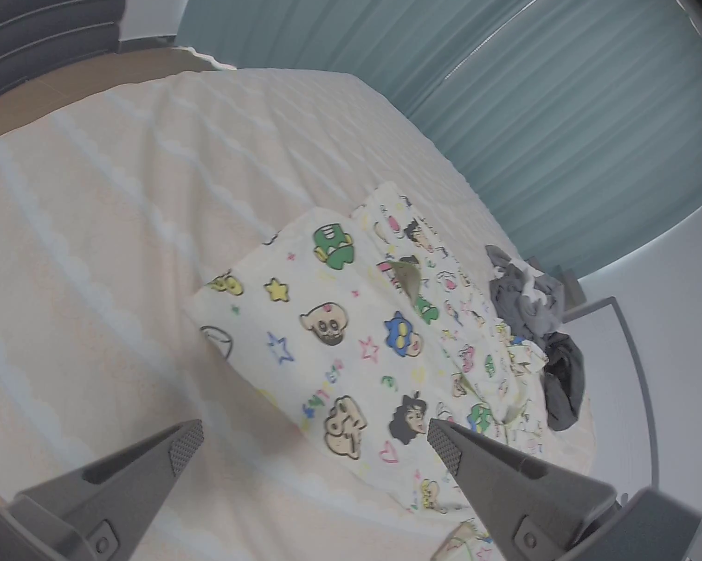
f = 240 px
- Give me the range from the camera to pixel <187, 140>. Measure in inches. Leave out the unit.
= 8.0
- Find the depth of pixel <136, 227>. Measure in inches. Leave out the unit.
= 5.3
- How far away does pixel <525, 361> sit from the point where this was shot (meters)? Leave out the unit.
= 0.438
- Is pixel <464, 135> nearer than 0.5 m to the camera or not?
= no
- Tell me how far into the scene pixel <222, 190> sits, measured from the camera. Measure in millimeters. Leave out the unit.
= 202
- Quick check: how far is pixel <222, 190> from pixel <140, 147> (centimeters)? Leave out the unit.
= 10.0
